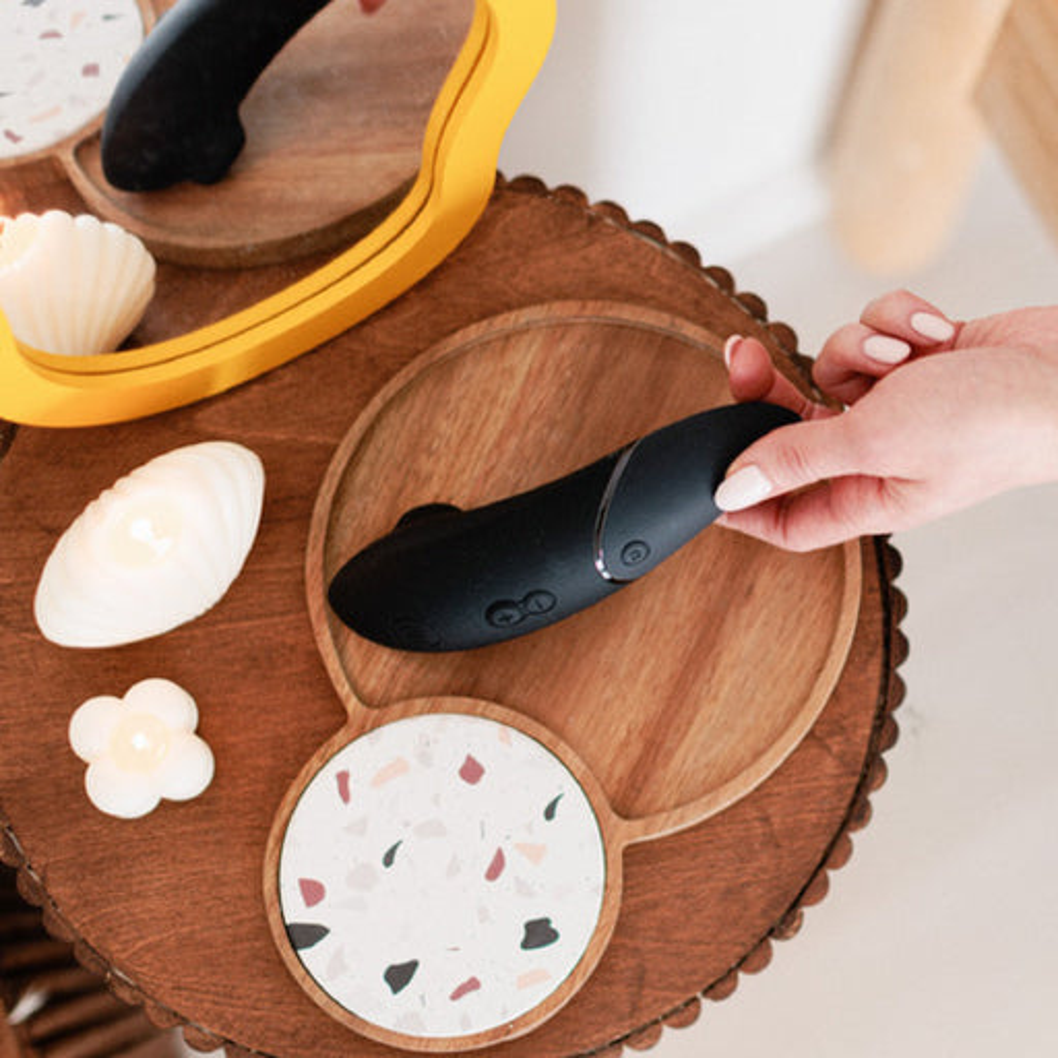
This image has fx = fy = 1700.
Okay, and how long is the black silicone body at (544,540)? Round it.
Roughly 16 cm.
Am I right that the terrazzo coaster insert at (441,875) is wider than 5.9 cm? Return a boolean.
True
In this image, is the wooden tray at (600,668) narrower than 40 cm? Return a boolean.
True
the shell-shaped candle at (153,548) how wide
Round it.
Roughly 5 cm.
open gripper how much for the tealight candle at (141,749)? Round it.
Roughly 4 cm.
